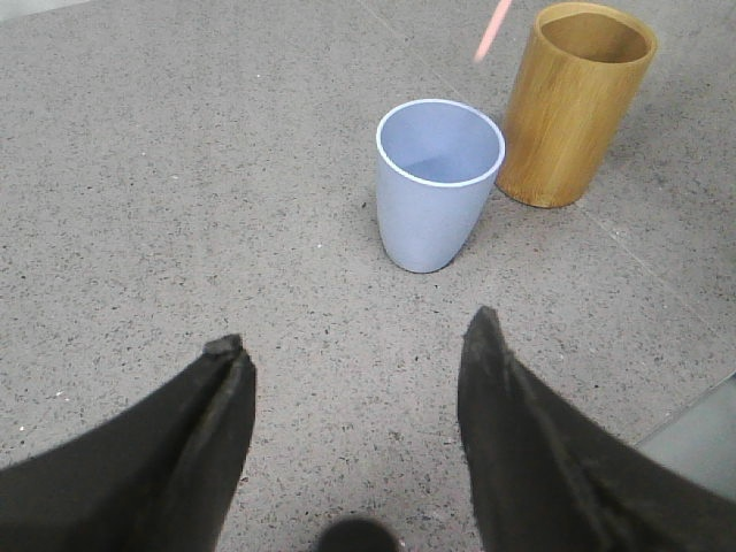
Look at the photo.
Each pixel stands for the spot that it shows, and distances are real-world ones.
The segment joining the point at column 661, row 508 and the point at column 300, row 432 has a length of 28.8 cm.
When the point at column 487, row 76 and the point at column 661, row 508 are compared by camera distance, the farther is the point at column 487, row 76.
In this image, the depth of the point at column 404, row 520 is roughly 30.5 cm.
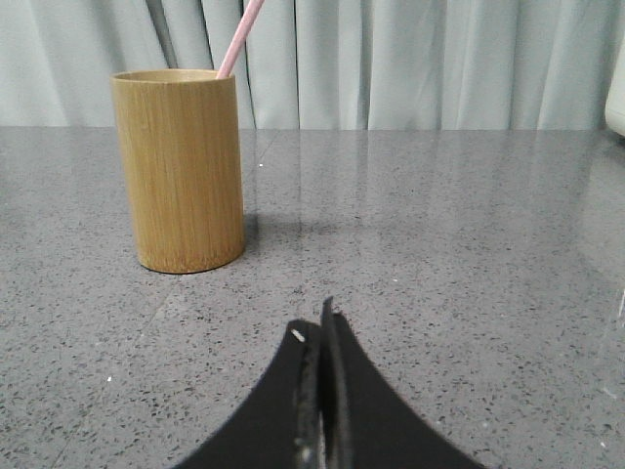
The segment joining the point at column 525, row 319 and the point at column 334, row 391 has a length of 23.7 cm.
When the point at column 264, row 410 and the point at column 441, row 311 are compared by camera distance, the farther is the point at column 441, row 311.
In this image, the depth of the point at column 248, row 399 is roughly 8.0 cm.
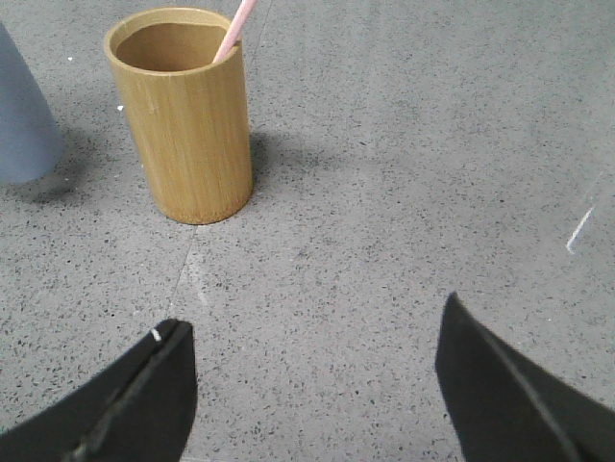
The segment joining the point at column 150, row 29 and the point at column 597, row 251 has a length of 35.4 cm.
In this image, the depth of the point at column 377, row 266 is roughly 34.2 cm.
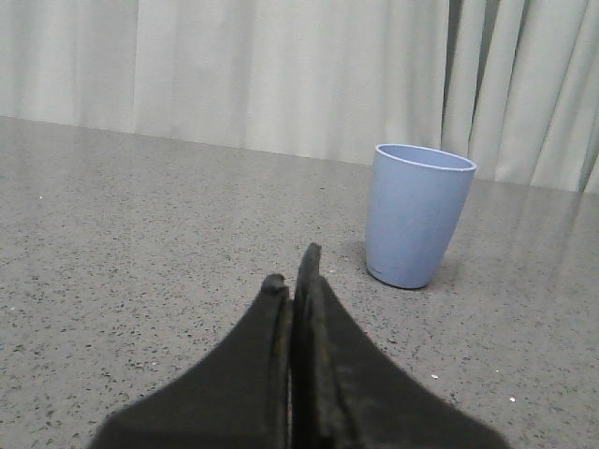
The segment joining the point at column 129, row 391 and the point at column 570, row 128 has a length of 83.7 cm.
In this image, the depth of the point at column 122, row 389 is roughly 22.6 cm.
